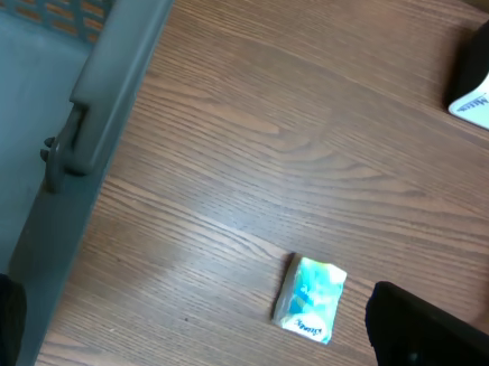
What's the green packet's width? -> about 5.3cm
